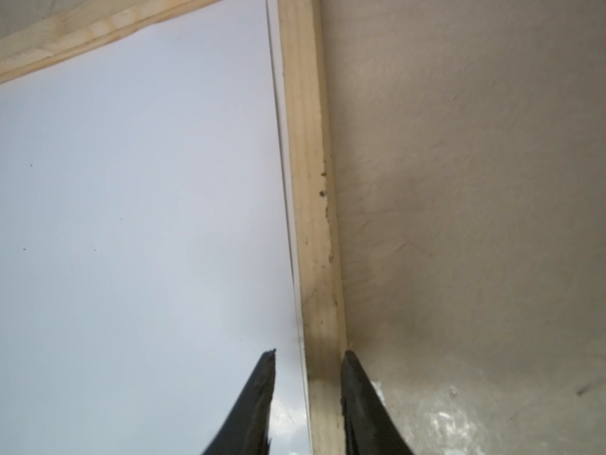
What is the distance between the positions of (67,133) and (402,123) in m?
0.197

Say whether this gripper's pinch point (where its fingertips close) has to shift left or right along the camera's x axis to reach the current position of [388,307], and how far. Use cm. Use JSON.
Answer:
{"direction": "right", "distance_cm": 3.8}

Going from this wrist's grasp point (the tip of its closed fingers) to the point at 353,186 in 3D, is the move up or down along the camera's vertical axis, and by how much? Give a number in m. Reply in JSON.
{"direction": "up", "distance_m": 0.067}

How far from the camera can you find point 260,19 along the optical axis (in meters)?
0.127

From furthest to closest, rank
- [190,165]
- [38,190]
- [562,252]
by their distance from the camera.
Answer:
[38,190]
[190,165]
[562,252]

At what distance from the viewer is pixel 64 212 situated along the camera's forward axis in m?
0.163

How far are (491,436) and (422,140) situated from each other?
0.386ft

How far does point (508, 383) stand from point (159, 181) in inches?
7.34

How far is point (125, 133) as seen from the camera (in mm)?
150

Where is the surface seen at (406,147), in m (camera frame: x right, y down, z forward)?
(0.046, -0.033, 0.112)

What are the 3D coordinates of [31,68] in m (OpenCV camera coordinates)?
(-0.174, -0.095, 0.166)

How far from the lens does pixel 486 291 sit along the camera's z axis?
0.103 meters

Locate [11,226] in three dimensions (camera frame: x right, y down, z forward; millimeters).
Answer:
(-198, -1, 178)

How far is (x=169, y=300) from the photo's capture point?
0.465 feet

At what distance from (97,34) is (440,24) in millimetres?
183

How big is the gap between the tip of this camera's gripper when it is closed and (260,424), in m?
0.029

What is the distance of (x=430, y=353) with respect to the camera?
109 millimetres

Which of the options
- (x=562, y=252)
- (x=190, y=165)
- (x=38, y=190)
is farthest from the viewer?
(x=38, y=190)

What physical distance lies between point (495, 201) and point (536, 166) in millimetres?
19

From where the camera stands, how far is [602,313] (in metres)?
0.092

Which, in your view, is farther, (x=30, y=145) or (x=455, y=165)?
(x=30, y=145)

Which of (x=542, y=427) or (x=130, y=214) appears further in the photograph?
(x=130, y=214)

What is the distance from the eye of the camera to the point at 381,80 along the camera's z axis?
114 millimetres

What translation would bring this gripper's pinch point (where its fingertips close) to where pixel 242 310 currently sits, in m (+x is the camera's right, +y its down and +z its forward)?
(-0.032, -0.010, 0.037)

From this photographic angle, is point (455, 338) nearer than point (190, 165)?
Yes

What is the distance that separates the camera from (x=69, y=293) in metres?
0.162

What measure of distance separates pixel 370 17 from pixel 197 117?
0.315ft
